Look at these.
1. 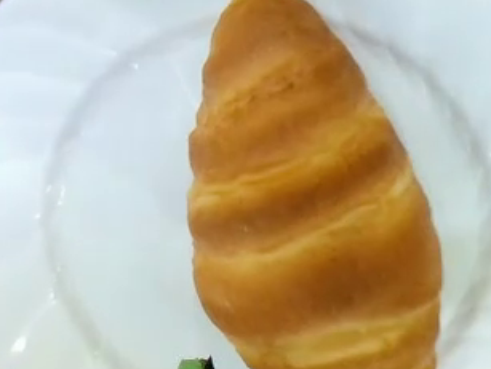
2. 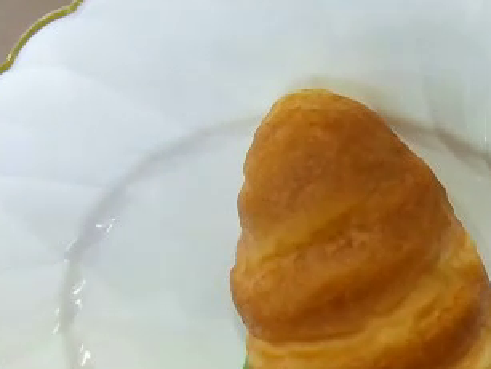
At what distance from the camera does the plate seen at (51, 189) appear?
About 5.2 inches.
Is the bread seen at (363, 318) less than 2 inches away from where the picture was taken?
No.
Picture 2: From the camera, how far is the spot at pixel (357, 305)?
About 4.1 inches.
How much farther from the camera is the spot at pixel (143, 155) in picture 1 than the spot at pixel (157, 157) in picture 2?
1.8 inches.
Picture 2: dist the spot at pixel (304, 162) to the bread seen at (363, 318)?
About 1.2 inches.
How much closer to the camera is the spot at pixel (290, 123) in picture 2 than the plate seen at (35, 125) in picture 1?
2.4 inches.
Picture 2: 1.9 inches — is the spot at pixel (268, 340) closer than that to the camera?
No.
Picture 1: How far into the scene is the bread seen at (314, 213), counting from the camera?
About 5.4 inches.
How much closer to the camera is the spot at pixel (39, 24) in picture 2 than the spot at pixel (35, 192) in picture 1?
2.5 inches.
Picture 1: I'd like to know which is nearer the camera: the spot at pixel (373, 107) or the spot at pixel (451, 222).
The spot at pixel (373, 107).
